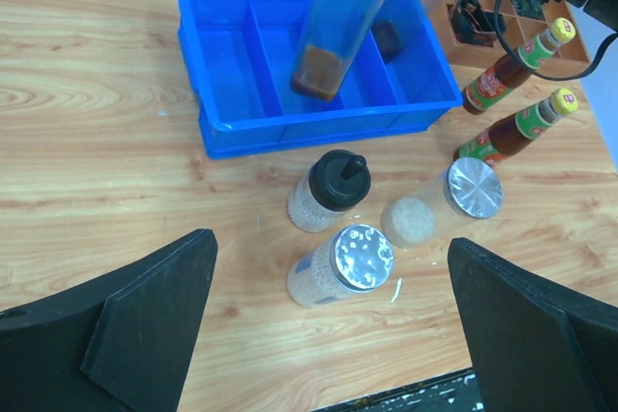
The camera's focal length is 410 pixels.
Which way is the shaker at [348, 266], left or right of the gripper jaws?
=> right
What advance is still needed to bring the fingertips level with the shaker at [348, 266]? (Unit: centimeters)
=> approx. 8.9 cm
